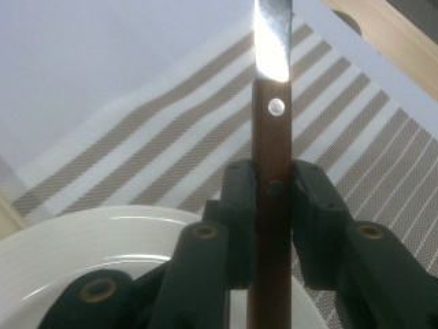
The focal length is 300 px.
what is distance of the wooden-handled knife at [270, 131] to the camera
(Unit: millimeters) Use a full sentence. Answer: The wooden-handled knife at [270, 131] is at a depth of 85 mm.
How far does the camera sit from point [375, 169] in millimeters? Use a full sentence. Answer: Point [375, 169] has a depth from the camera of 225 mm.
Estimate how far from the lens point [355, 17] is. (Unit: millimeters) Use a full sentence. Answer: Seen from the camera, point [355, 17] lies at a depth of 296 mm.
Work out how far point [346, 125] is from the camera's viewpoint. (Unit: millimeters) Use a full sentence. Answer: The distance between the lens and point [346, 125] is 235 mm.
